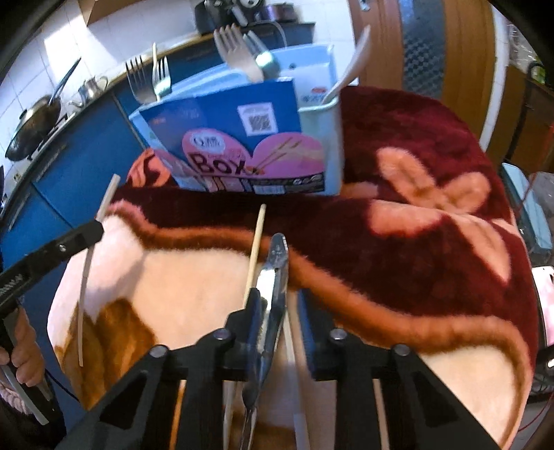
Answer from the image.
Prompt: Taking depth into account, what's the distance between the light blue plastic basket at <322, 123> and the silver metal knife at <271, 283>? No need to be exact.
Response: 11 cm

